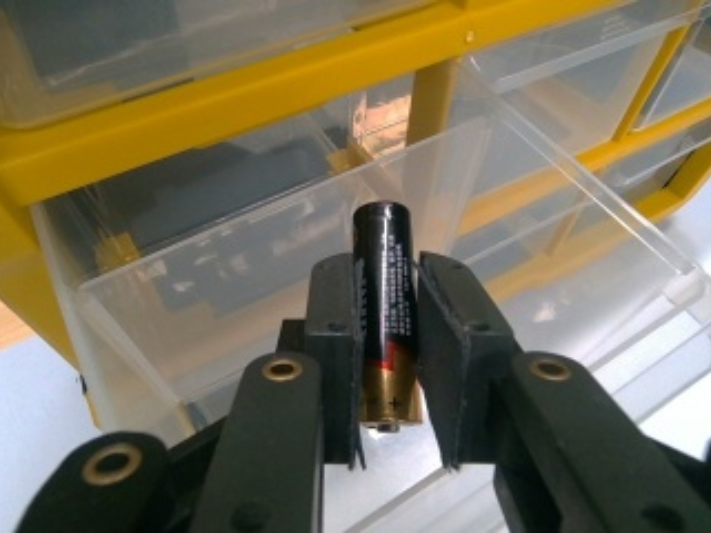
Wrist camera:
- Say whether the battery @ (387, 318) is located less than 4.1 cm from the camera that shot this.
- nope
- Tell me how far into the scene point (503, 78) sits, measured from the camera. Use cm. A rough figure will do. Use a full sentence.
- The depth of point (503, 78) is 15 cm.
- Check: point (658, 263) nearer than 20 cm to camera?
- yep
- How far is point (132, 336) from where the picture was taken? Use cm. A rough figure will do. Use a full sentence.
- From the viewpoint of this photo, point (132, 336) is 12 cm away.
- Estimate the camera's range to point (105, 161). Use cm. A rough figure will do. Use a full sentence.
- The estimated depth of point (105, 161) from the camera is 10 cm.
- Any idea how far point (592, 43) is from the battery @ (387, 318)? Use cm. A rough figure will do. Use a full sentence.
- The distance separating point (592, 43) and the battery @ (387, 318) is roughly 13 cm.
- Is point (83, 323) or is point (349, 509) the farther one from the camera? Use a full sentence.
- Comparing point (83, 323) with point (349, 509), the object at greater depth is point (349, 509).
- How far into the scene is point (592, 43), counting from the camera? Use cm. A rough figure will do. Use a full sentence.
- From the lens, point (592, 43) is about 16 cm away.
